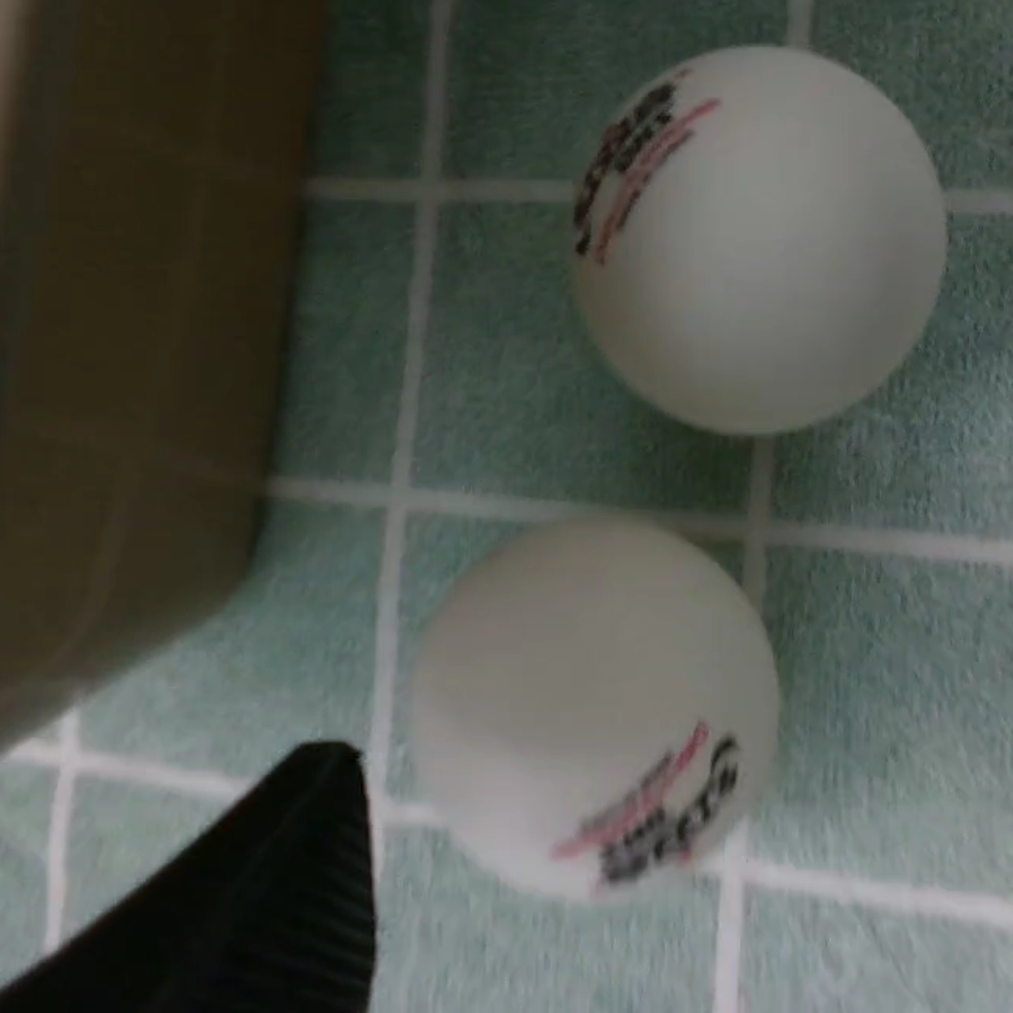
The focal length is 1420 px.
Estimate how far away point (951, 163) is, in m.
0.181
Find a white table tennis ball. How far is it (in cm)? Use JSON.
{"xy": [591, 736], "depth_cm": 15.1}
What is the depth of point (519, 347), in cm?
19.4
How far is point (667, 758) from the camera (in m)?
0.150
